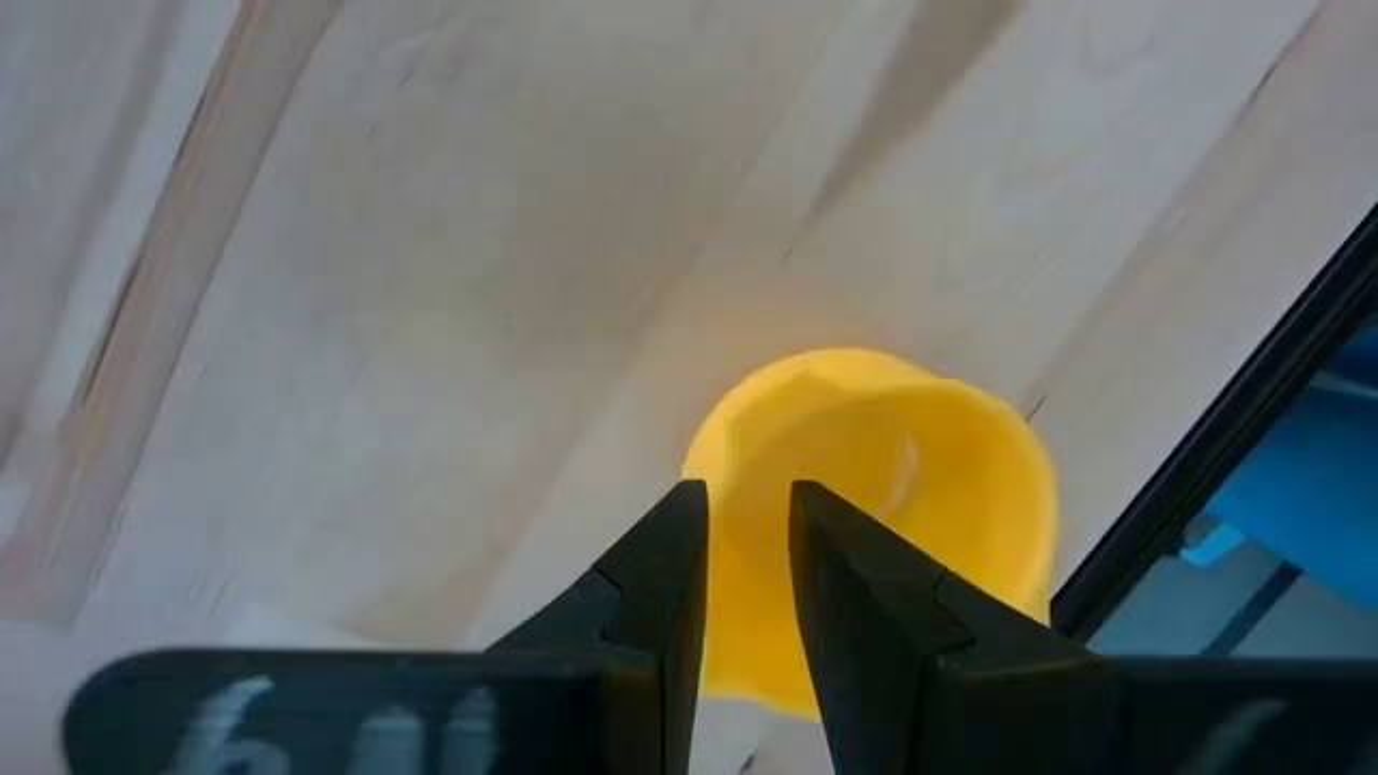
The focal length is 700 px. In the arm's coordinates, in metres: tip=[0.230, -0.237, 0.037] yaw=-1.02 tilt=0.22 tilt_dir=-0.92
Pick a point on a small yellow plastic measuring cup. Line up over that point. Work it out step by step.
Small yellow plastic measuring cup: pixel (840, 418)
Going straight down, the gripper lands at: (690, 407)
Offset right in the picture ≈ 0.025 m
Offset up in the picture ≈ 0.003 m
Picture right, in the arm's axes = (cos(yaw), sin(yaw)) = (cos(-1.02), sin(-1.02)) = (0.523, -0.852)
Picture up, in the arm's axes = (-sin(yaw), cos(yaw)) = (0.852, 0.523)
Move = offset right · picture right + offset up · picture up = 0.025 · (0.523, -0.852) + 0.003 · (0.852, 0.523) = (0.016, -0.020) m
New position = tip + move = (0.230, -0.237) + (0.016, -0.020) = (0.246, -0.257) m
Length of the move = √(0.016² + (-0.020)²) = 0.026 m
Lined up already (within 0.02 m)? 0.026 ≥ 0.02, so no
